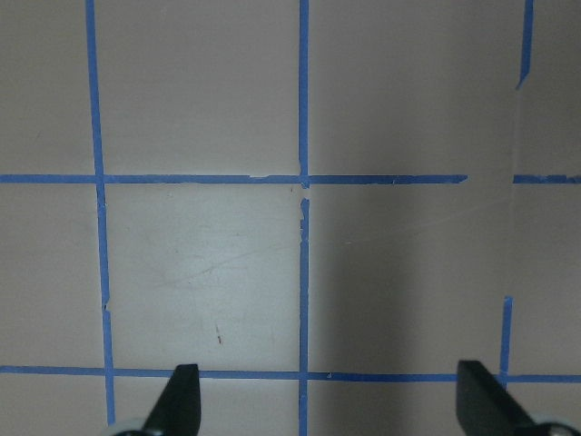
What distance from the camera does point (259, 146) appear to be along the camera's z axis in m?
0.48

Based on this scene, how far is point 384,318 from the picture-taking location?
501 mm

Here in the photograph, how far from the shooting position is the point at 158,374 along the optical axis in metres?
0.52

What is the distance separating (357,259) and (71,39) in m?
0.41

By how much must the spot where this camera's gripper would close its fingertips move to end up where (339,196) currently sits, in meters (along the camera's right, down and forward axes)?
(0.042, -0.084, 0.325)

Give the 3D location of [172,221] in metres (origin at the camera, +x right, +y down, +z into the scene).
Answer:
(-0.141, 0.002, 0.495)

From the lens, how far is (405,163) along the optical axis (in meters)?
0.48

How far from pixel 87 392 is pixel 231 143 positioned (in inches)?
14.16

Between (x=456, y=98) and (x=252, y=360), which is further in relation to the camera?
(x=252, y=360)

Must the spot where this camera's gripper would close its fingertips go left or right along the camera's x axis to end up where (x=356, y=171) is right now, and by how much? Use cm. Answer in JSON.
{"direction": "right", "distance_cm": 6.0}

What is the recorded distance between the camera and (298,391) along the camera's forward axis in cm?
51.6

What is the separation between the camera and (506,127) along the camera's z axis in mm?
469

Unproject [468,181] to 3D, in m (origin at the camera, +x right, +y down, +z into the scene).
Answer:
(0.199, -0.044, 0.477)

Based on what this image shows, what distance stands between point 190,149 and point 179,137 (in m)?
0.02

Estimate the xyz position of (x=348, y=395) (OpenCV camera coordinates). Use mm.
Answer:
(67, 215, 514)

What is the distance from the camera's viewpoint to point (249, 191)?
488mm

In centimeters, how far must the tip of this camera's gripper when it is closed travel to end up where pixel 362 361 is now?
37.4

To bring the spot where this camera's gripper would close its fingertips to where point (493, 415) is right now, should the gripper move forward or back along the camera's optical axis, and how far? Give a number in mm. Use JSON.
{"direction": "back", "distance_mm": 42}

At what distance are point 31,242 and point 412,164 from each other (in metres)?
0.46

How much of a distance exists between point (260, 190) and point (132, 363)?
267 millimetres

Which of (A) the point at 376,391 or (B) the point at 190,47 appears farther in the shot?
(A) the point at 376,391

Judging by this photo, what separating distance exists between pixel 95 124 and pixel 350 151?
0.29 m

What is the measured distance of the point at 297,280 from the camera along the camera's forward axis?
49.9cm

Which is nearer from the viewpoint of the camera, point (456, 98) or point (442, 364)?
point (456, 98)

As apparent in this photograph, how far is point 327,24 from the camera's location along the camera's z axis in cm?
46.2
